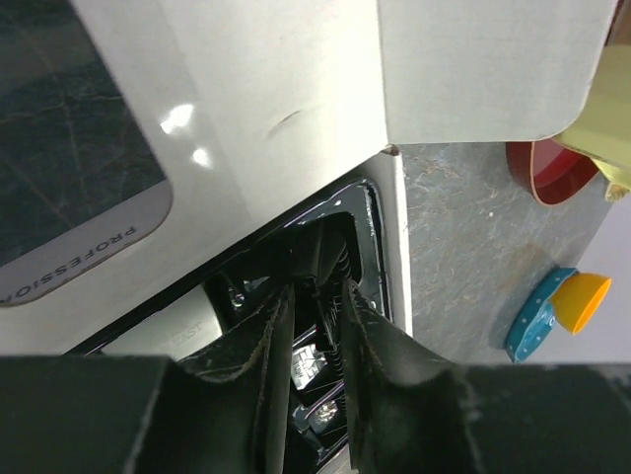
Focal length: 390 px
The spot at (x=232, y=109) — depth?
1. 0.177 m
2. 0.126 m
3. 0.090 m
3. 0.090 m
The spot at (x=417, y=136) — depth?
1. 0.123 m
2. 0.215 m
1. 0.123 m
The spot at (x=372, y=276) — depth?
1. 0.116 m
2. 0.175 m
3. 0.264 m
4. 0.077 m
2. 0.175 m
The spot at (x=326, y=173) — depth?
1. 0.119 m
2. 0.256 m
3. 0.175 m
1. 0.119 m
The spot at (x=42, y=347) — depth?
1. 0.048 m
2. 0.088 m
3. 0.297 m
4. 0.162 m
2. 0.088 m
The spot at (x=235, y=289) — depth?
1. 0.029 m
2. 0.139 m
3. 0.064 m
2. 0.139 m
